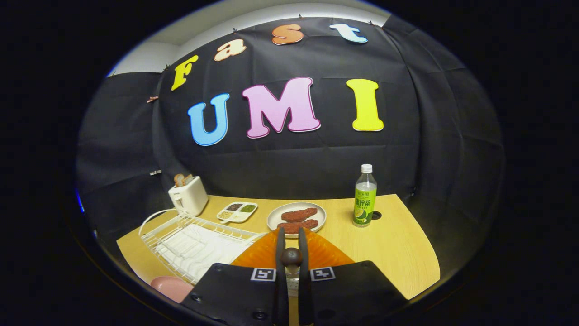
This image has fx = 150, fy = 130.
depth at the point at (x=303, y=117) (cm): 60.8
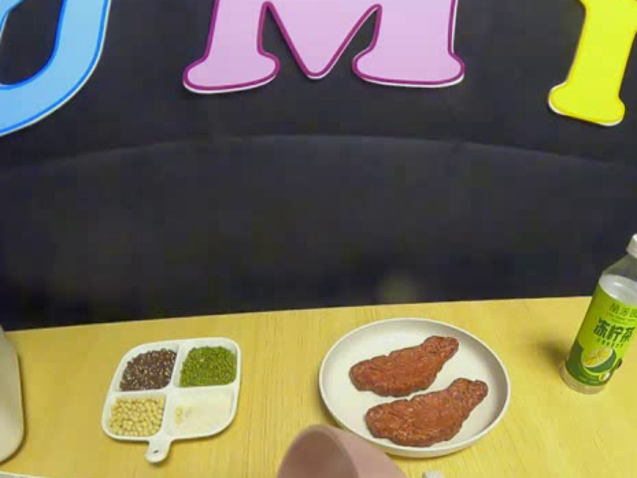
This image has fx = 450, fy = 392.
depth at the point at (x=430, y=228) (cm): 63.5
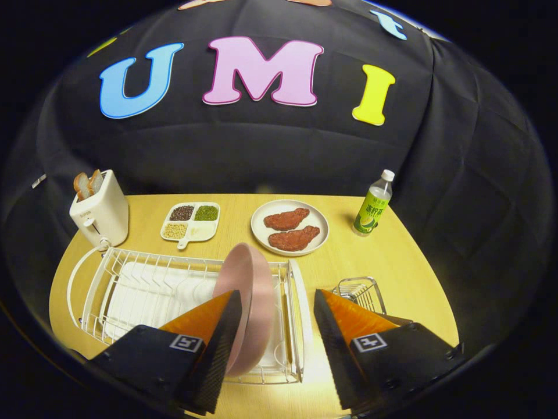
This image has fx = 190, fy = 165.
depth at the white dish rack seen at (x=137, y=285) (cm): 29.4
